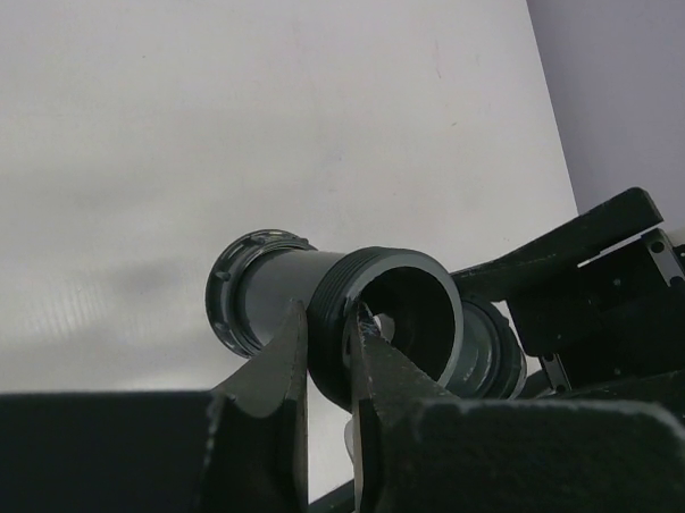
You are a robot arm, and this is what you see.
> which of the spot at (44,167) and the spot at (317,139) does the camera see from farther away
spot at (317,139)
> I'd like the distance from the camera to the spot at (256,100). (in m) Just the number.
0.408
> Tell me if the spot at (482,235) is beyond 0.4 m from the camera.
Yes
